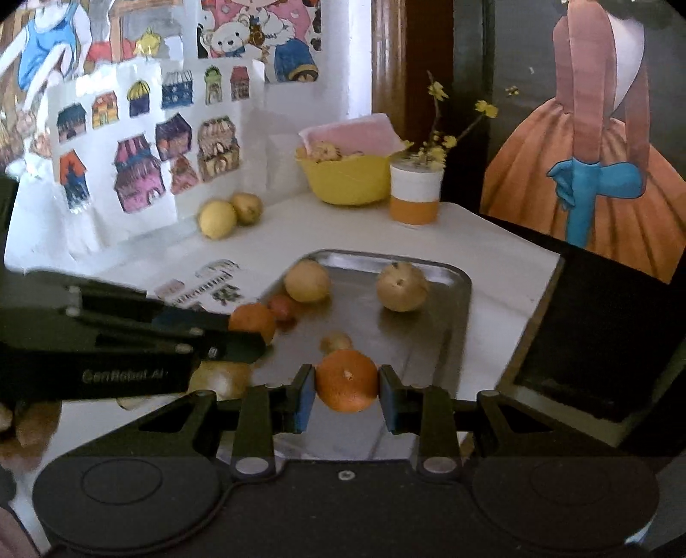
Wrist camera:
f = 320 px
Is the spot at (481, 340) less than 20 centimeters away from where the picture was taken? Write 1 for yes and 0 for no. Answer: 0
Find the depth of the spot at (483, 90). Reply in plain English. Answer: I'd estimate 60.1 centimeters.
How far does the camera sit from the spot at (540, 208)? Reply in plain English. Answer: Roughly 66.8 centimeters from the viewpoint.
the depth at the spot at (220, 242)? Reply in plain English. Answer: It's 46.6 centimeters away.
